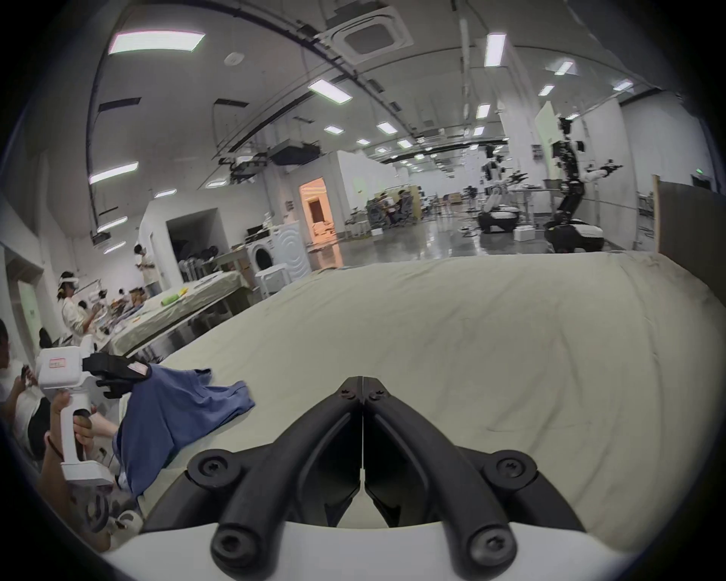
- the surface at (x=222, y=229) camera distance (feet): 19
- distance from camera to the surface at (x=204, y=218) (feet): 19
- camera depth of the surface at (x=515, y=151) (feet): 13
- deeper object, the surface at (x=304, y=379) vs the surface at (x=222, y=280): surface at (x=222, y=280)
- more distant of the surface at (x=303, y=314) / the surface at (x=236, y=294): surface at (x=236, y=294)
- distance the surface at (x=222, y=229) to the surface at (x=222, y=280) (feet): 20
